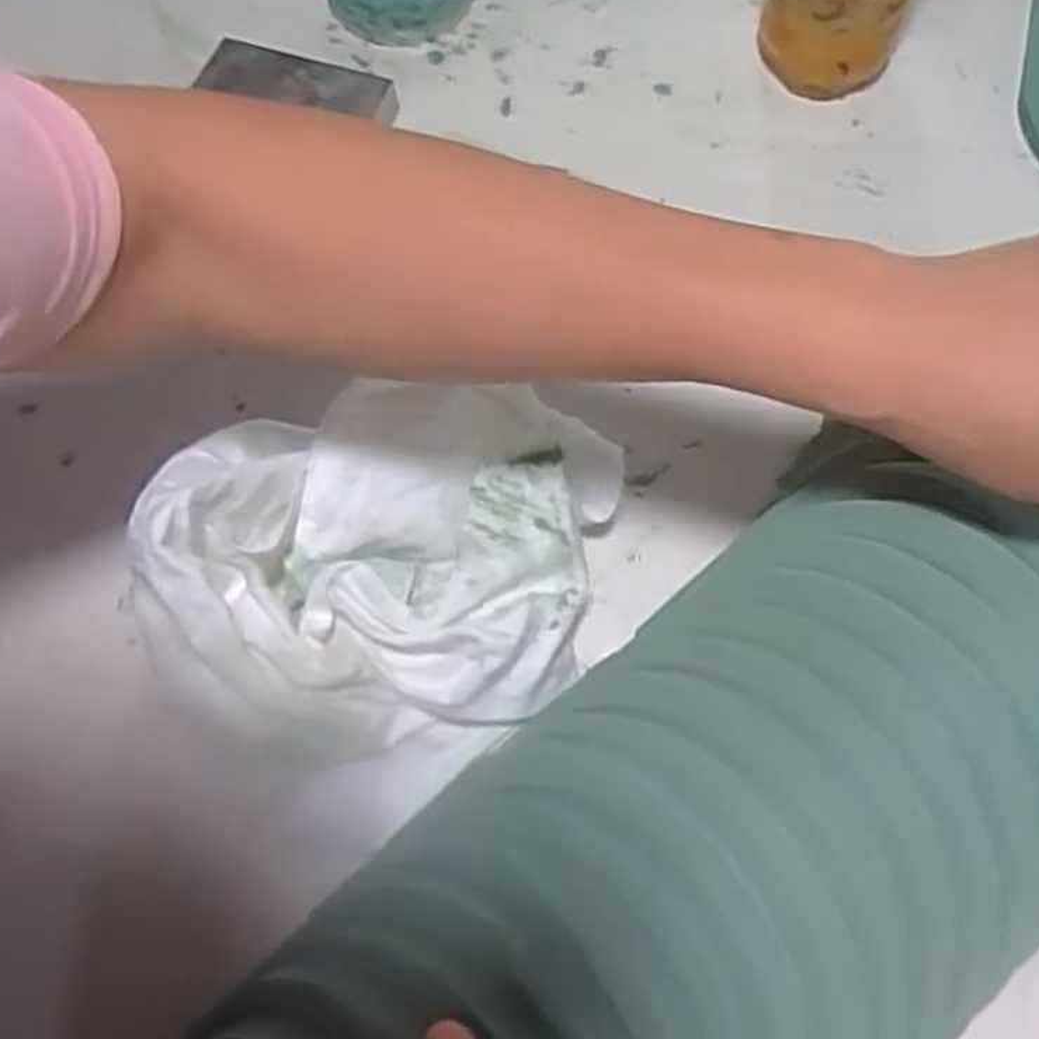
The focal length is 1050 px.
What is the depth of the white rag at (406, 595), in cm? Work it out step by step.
Edges: (130, 515), (614, 515)
Physical size: about 18.6 cm
Size in pixels = 614 - 130 = 484 px
Distance from the camera = focal length * physical size / size in pixels = 1050 * 18.6 / 484 = 40.4 cm
